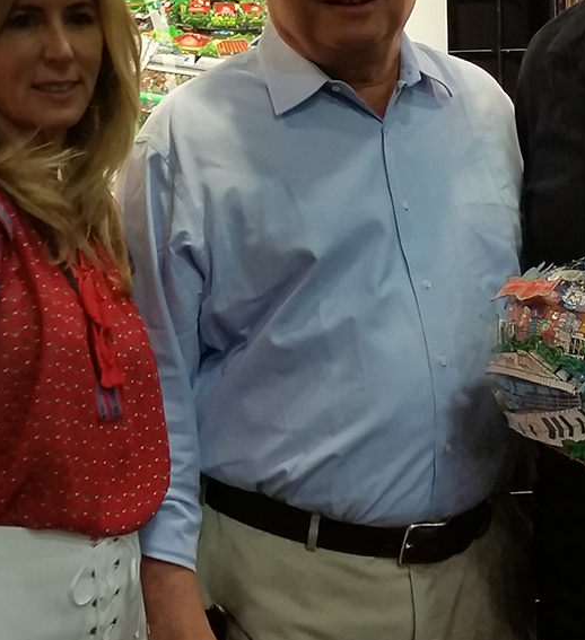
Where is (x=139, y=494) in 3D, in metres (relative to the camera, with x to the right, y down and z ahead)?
(-0.18, 0.20, 1.40)

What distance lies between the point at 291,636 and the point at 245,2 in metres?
1.09

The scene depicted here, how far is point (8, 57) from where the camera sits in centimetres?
137

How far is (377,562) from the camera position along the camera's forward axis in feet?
5.04

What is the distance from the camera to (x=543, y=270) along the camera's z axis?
4.53 feet

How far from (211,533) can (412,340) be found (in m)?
0.37

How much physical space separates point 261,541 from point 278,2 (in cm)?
72

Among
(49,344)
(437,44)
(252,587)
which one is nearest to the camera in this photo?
(49,344)

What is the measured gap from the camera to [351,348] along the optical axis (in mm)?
1519

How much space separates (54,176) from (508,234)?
0.61 meters

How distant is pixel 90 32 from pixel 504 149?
0.60 m

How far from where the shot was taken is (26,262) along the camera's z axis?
1319 mm

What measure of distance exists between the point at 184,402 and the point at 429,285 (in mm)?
351

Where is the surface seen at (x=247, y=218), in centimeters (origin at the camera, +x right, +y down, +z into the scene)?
(-6, -13, 154)

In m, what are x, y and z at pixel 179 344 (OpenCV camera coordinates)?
(-0.15, 0.03, 1.55)

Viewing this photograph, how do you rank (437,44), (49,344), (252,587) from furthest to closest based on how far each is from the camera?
(437,44) > (252,587) > (49,344)

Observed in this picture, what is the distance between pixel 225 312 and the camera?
1.56m

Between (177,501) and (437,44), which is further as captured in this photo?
(437,44)

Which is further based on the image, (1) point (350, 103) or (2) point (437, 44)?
(2) point (437, 44)

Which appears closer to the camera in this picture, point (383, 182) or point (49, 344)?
point (49, 344)

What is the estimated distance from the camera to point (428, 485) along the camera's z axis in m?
1.53

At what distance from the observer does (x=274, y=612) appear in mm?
1547

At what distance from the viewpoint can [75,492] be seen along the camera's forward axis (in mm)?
1320
